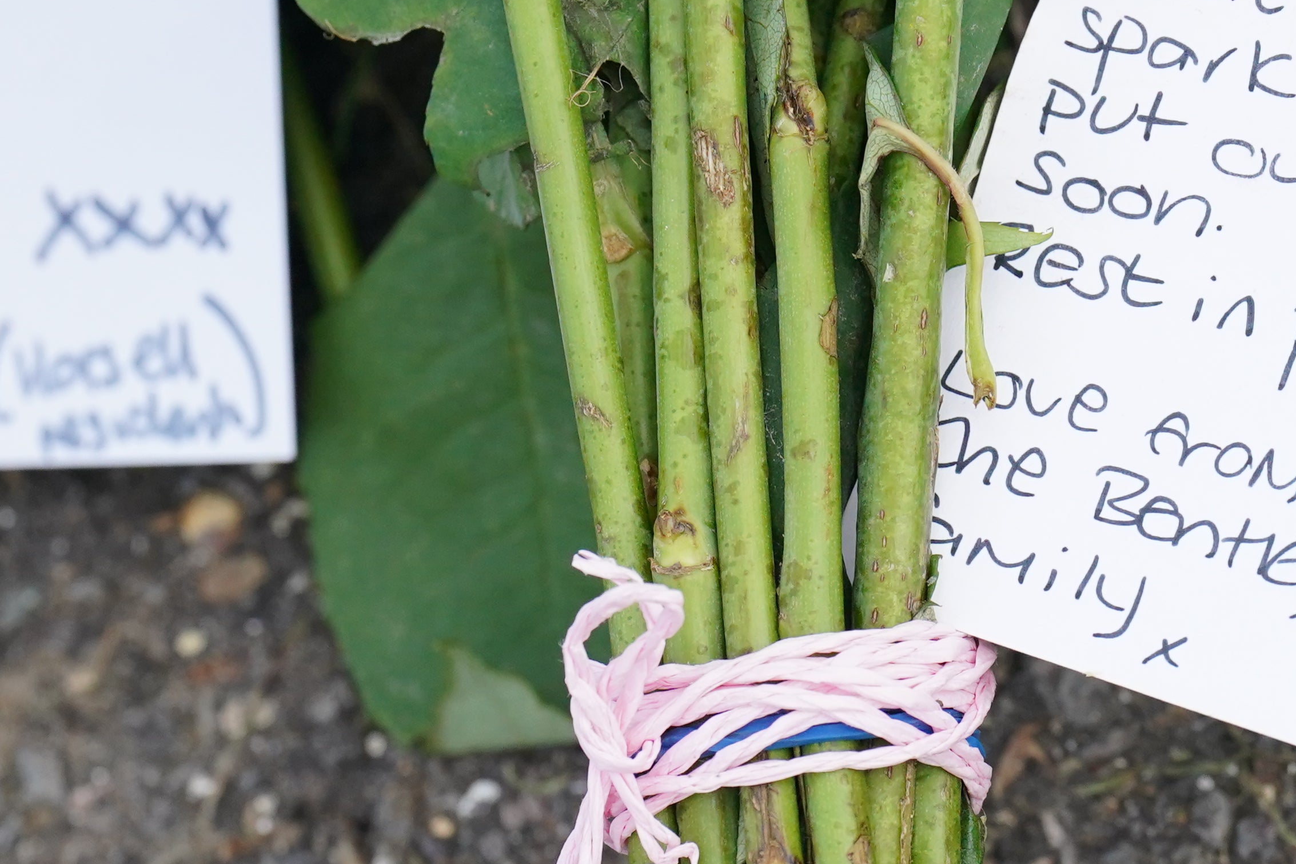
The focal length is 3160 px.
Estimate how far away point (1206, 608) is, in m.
0.367
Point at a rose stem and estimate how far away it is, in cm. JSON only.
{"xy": [919, 331], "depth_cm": 34.2}
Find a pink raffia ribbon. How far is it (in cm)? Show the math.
Position in the image: (737, 732)
Edges: (583, 787), (991, 646)
Span in the image = √((991 − 583)² + (787 − 646)²) = 432 px
True span ≈ 4.7 cm
Depth = focal length × true span ÷ span in the image = 3160 × 4.7 ÷ 432 = 34.4 cm
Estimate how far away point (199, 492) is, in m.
0.448
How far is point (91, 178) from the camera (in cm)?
43.4
